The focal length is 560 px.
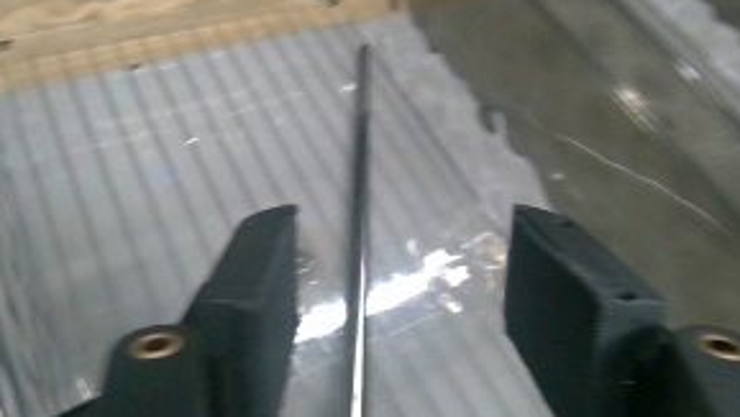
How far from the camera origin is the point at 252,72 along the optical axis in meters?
0.224

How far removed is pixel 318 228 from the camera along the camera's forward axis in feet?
0.632

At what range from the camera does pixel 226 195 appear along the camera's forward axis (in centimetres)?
19.1

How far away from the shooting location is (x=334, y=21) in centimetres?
24.9

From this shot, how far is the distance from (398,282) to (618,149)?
79mm

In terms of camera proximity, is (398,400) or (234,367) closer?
(234,367)

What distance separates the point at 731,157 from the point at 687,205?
2.6cm

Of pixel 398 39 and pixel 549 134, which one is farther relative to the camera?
pixel 398 39

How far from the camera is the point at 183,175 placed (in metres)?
0.192

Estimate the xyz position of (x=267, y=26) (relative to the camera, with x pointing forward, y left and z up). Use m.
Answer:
(0.239, 0.044, 0.078)

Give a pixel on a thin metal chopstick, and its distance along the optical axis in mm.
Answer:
(362, 241), 193 mm

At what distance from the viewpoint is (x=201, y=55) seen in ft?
0.732

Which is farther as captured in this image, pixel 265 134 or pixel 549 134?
pixel 265 134

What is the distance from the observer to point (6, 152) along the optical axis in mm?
182

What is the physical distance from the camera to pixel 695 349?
0.066 metres

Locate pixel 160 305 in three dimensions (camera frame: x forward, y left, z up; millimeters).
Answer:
(166, 64, -30)

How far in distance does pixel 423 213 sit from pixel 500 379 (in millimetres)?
63

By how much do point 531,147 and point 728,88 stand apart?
173 mm
